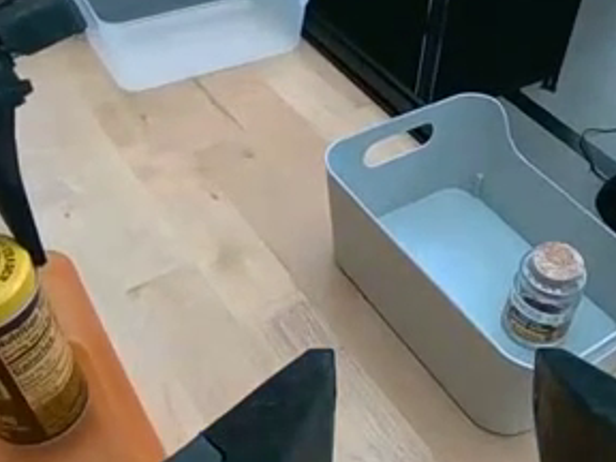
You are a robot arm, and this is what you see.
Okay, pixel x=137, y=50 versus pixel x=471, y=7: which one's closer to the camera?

pixel x=137, y=50

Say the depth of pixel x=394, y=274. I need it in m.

0.387

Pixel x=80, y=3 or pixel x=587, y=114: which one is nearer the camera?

pixel x=80, y=3

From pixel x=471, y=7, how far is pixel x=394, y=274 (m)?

1.509

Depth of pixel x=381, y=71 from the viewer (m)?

0.596

